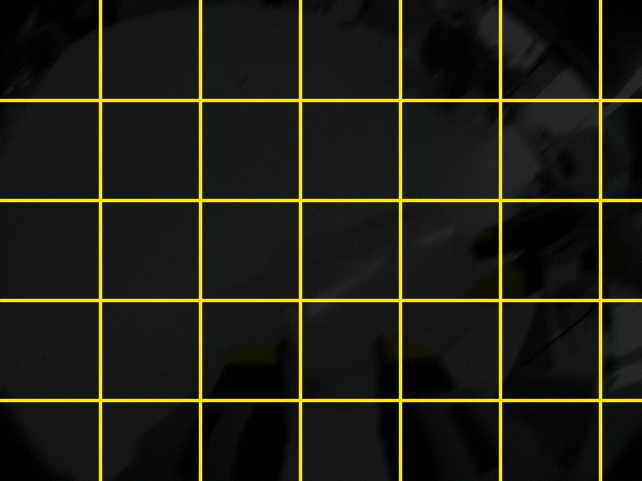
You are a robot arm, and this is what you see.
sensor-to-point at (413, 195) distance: 304 millimeters
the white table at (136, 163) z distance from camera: 185 millimeters
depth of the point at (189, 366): 143 millimeters
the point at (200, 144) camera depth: 221 millimeters
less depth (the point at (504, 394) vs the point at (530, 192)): the point at (504, 394)
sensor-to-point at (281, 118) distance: 277 millimeters
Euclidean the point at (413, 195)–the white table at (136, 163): 345 millimeters
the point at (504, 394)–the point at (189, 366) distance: 415 millimeters
